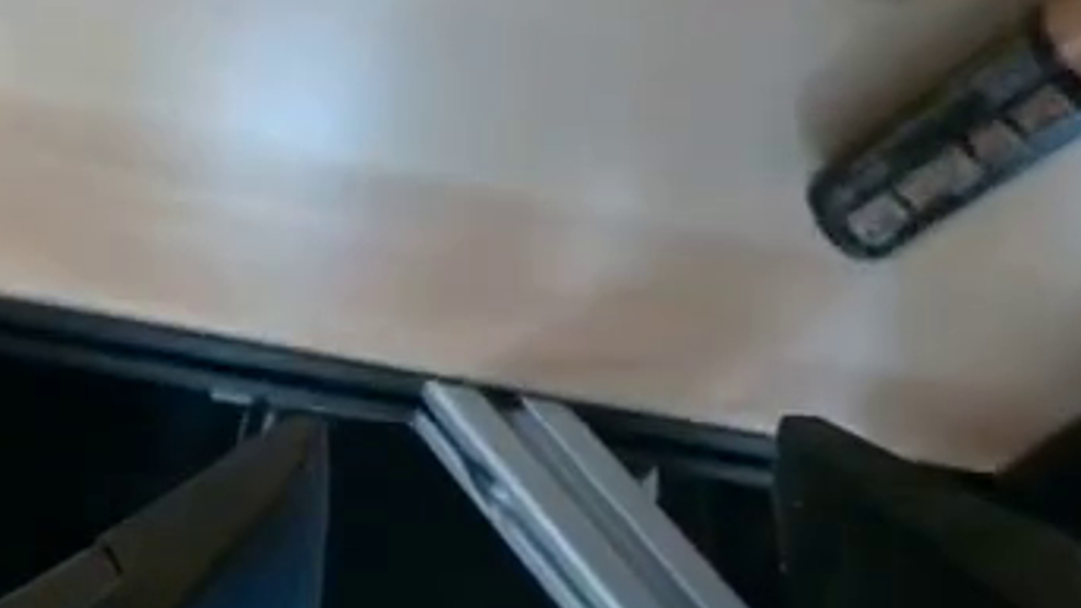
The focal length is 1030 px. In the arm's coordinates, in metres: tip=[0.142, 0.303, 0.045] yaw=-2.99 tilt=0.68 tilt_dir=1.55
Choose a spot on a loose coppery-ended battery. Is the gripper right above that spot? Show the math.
Loose coppery-ended battery: at (1038, 70)
Where the gripper would land: (589, 131)
Gap right in the image ≈ 0.048 m
Gap up in the image ≈ 0.020 m
Image right, in the arm's axes = (cos(yaw), sin(yaw)) = (cos(-2.99), sin(-2.99)) = (-0.989, -0.151)
Image up, in the arm's axes = (-sin(yaw), cos(yaw)) = (0.151, -0.989)
Move = gap right × image right + gap up × image up = 0.048 × (-0.989, -0.151) + 0.020 × (0.151, -0.989) = (-0.044, -0.027) m
Target = tip + move = (0.142, 0.303) + (-0.044, -0.027) = (0.098, 0.276) m
Length of the move = √((-0.044)² + (-0.027)²) = 0.052 m
Lined up (within 0.02 m)? 0.052 ≥ 0.02, so no
